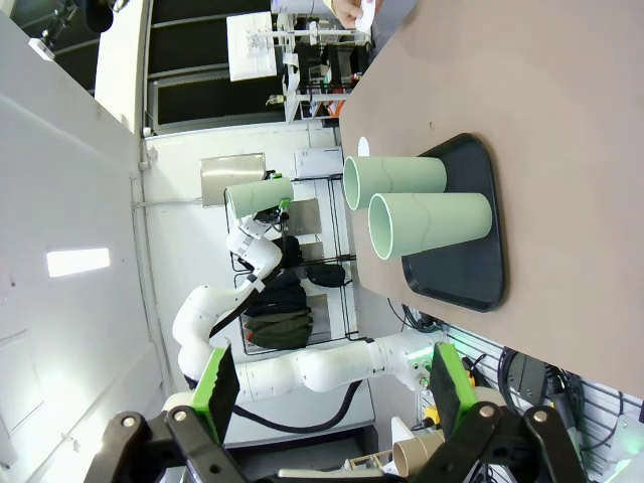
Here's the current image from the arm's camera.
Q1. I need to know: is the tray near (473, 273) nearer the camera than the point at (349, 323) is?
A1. Yes.

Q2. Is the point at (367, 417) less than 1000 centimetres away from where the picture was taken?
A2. Yes.

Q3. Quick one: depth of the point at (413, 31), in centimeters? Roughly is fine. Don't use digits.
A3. Fifty-eight centimetres.

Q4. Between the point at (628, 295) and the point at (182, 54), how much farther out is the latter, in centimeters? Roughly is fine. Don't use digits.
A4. Three hundred fifty-seven centimetres.

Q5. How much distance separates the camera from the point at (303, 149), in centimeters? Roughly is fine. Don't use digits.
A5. Four hundred twenty-eight centimetres.

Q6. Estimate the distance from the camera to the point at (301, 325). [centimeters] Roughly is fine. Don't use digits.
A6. Four hundred seven centimetres.

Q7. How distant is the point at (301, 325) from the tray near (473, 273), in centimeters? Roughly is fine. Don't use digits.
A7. Three hundred sixty-five centimetres.

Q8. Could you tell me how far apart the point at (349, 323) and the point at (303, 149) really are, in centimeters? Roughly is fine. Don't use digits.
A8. Two hundred twenty centimetres.

